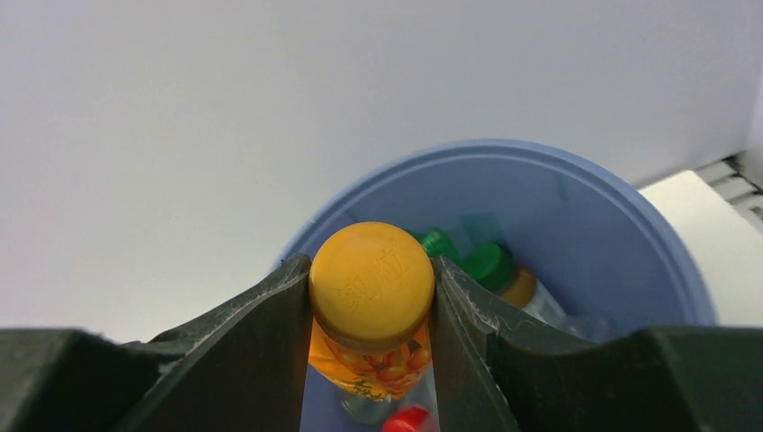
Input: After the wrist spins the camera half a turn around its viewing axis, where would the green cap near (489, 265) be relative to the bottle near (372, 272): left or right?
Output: left
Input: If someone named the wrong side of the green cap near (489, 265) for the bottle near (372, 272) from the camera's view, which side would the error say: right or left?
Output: right
